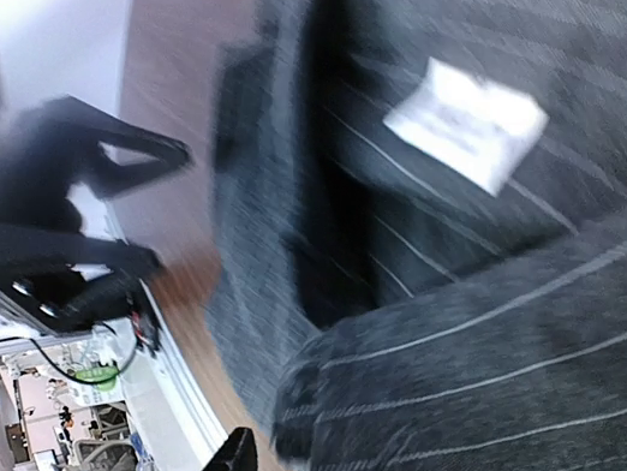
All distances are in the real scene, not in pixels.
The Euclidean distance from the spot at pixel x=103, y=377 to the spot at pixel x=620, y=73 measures 41in.
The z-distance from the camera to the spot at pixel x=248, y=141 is 8in.
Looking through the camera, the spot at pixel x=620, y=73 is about 3in away.
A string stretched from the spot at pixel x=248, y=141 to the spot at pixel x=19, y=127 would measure 5in.
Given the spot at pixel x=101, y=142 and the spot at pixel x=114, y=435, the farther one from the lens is the spot at pixel x=114, y=435.
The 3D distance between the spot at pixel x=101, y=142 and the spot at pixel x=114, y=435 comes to 120in.
